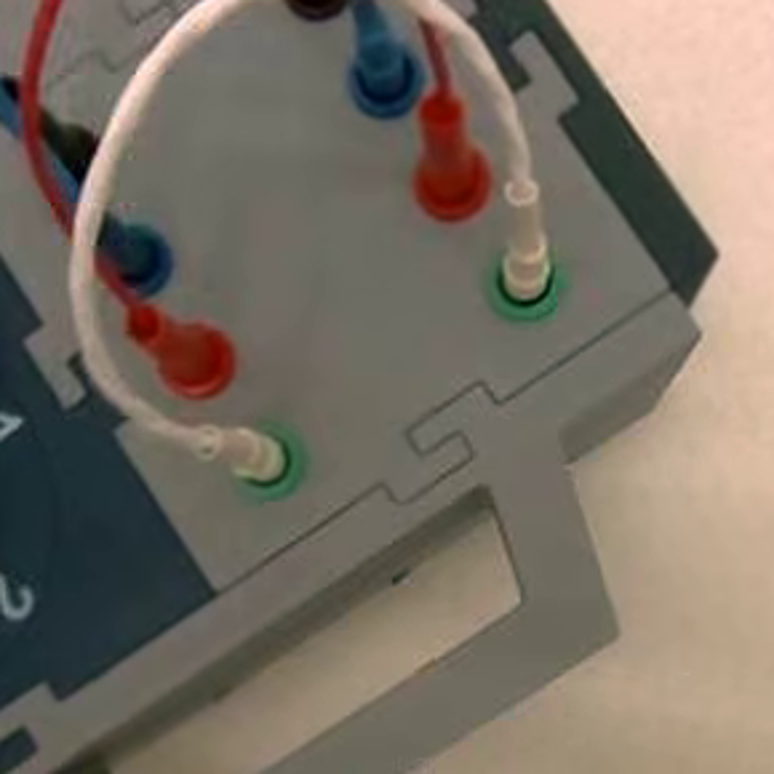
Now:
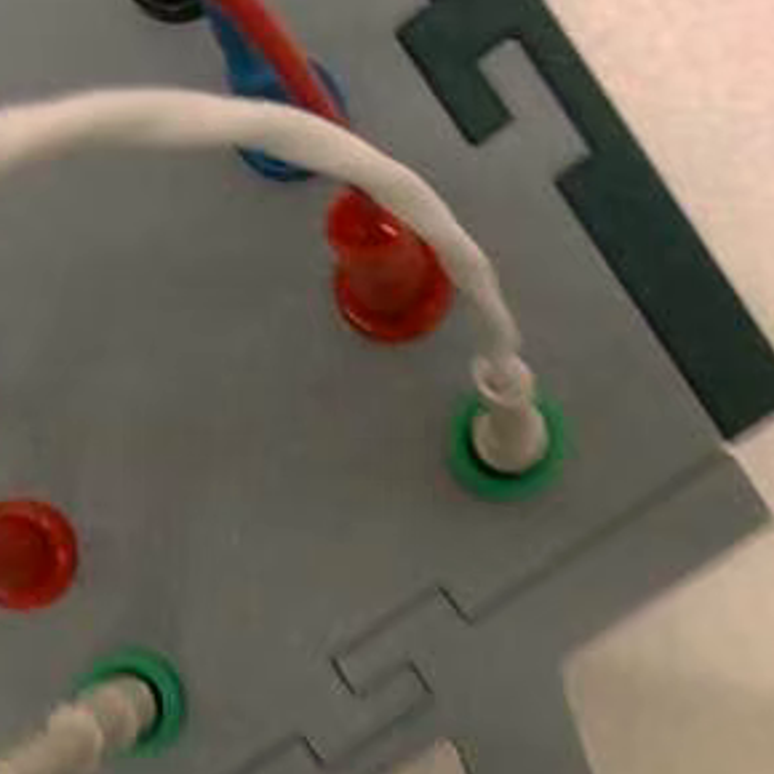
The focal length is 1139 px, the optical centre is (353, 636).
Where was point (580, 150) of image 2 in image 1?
[573, 100]
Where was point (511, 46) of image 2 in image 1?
[530, 35]
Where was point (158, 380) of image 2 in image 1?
[295, 247]
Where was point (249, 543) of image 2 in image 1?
[352, 354]
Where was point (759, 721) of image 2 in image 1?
[723, 581]
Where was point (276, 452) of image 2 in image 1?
[372, 294]
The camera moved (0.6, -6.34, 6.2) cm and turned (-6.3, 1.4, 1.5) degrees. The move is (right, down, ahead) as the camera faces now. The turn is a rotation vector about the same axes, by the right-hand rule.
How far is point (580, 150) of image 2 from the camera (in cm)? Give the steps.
Same point in image 1: (573, 100)
Lens distortion: small
With the camera's turn undone = (573, 100) rotated by (6.3, -1.4, -1.5) degrees = (540, -65)
Parallax in y = -65 − 150 = -215 px
Pixels from centre = -65 − 636 = -701 px
Depth = (focal length × move down − pixels from centre × move ahead) / parallax = (1139 × (-6.34) − (-701) × 6.2) / (-215) = (-7221.26 − (-4346.2)) / (-215) = -2875.06 / (-215) = 13.4 cm
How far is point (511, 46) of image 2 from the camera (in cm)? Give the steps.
Same point in image 1: (530, 35)
Lens distortion: small
With the camera's turn undone = (530, 35) rotated by (6.3, -1.4, -1.5) degrees = (494, -138)
Parallax in y = -138 − 46 = -184 px
Pixels from centre = -138 − 636 = -774 px
Depth = (focal length × move down − pixels from centre × move ahead) / parallax = (1139 × (-6.34) − (-774) × 6.2) / (-184) = (-7221.26 − (-4798.8)) / (-184) = -2422.46 / (-184) = 13.2 cm
